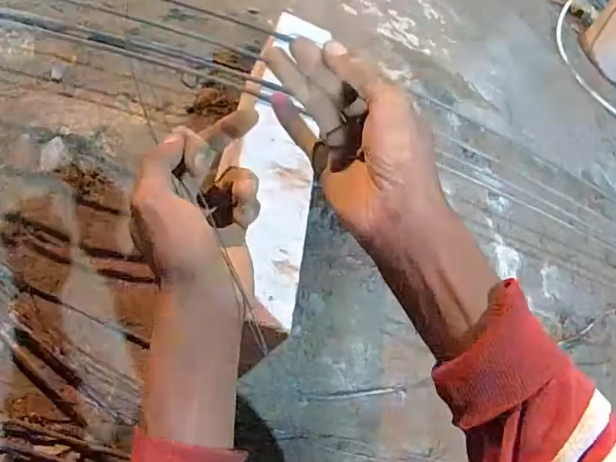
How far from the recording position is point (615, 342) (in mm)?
1226

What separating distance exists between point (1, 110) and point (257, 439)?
66.7cm

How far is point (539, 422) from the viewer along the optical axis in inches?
10.69

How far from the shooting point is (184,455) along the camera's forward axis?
0.290m

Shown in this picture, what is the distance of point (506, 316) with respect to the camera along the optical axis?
11.36 inches

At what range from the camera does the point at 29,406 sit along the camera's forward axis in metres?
0.561

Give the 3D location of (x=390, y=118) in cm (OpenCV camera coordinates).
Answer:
(4.9, -6.6, 30.3)

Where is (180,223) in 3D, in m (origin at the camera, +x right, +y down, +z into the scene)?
(-0.073, -0.004, 0.295)

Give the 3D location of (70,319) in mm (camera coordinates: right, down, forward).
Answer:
(-322, 119, 655)

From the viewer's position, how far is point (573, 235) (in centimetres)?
140.1

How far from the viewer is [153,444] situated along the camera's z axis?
0.951ft

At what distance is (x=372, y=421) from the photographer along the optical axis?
77.4cm

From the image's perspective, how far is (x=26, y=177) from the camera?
28.19 inches

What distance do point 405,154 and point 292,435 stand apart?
20.81 inches
